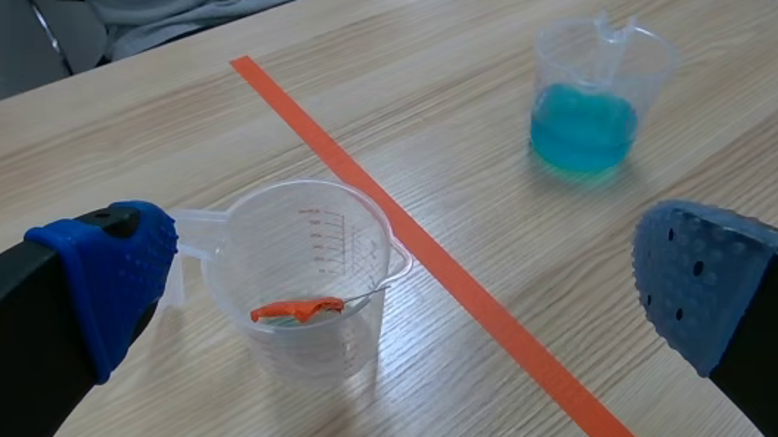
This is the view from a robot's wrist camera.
the blue liquid at (582, 132) how wide
I need it in inches. Answer: 2.9 inches
